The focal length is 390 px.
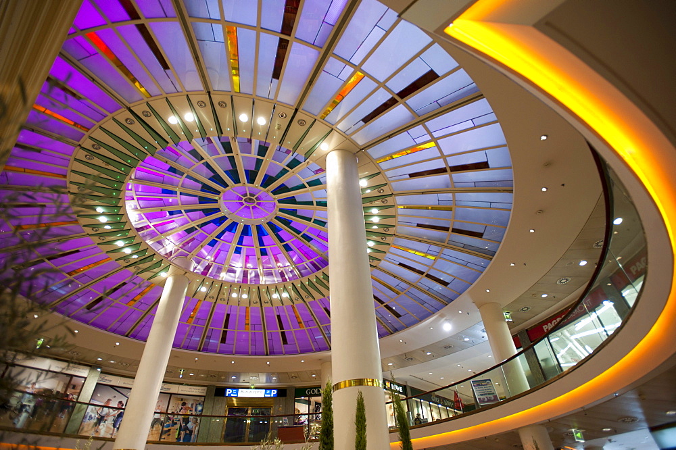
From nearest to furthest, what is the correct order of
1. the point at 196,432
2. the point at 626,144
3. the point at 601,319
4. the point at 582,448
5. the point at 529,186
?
1. the point at 626,144
2. the point at 601,319
3. the point at 529,186
4. the point at 582,448
5. the point at 196,432

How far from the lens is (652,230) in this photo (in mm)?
5379

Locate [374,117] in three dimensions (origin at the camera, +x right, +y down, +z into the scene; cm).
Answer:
(98, -290, 1042)

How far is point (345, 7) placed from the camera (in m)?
7.85

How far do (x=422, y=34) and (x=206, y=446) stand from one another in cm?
1851

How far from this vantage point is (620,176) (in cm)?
512

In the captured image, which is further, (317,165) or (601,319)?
(317,165)

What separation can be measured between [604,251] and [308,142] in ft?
25.8

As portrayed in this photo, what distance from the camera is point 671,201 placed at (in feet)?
16.5

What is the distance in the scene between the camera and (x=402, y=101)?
9.87 meters

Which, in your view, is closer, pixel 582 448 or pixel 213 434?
pixel 582 448

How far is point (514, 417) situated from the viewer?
11.7 m

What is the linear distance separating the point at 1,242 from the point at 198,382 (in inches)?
1068

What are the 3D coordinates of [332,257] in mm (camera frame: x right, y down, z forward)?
(-116, 737, 8844)

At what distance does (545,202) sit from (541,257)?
133 inches

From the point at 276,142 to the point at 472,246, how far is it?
828 cm

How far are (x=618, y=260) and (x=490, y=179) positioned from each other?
528 cm

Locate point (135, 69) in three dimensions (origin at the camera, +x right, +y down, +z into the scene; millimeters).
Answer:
(-4964, -3821, 9453)

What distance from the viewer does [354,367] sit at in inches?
286

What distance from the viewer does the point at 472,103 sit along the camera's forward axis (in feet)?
31.0

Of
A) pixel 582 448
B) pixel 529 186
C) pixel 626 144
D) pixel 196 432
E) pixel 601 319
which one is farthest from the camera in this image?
pixel 196 432

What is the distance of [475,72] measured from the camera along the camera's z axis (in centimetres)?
800

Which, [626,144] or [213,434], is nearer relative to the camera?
[626,144]
